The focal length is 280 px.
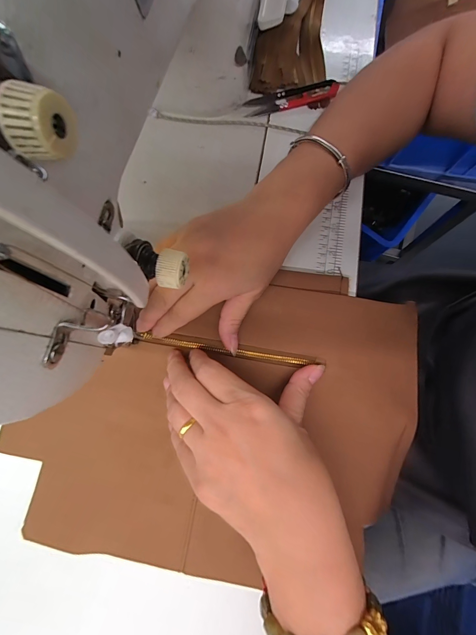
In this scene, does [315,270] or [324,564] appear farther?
[315,270]

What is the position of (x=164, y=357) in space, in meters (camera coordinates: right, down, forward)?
(-0.066, 0.035, 0.261)

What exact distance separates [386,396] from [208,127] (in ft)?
1.098

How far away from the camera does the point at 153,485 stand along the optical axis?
245mm

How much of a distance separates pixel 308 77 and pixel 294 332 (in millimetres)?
298

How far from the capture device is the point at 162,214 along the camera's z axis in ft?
0.961

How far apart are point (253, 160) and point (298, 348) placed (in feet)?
0.694

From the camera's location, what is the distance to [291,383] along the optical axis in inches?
9.42

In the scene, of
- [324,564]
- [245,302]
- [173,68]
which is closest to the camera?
[324,564]

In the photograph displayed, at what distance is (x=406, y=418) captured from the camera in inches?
9.61

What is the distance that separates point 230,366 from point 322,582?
14.9 centimetres

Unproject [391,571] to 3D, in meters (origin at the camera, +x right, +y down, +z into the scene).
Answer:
(0.176, 0.288, 0.334)

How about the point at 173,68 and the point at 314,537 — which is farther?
the point at 173,68

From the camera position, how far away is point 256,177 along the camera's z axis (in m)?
0.299

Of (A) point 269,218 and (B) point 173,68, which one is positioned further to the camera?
(B) point 173,68

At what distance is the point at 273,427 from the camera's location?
7.50 inches

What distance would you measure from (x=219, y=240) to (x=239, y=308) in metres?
0.061

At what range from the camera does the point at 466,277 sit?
1.316 ft

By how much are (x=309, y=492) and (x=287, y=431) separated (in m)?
0.036

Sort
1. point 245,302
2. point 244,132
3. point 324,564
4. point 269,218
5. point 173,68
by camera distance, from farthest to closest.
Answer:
point 244,132, point 173,68, point 245,302, point 269,218, point 324,564

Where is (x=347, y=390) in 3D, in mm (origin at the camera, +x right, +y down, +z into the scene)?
(96, 63, 247)

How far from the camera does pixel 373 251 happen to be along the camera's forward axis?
2.433ft

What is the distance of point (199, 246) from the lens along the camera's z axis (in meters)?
0.208
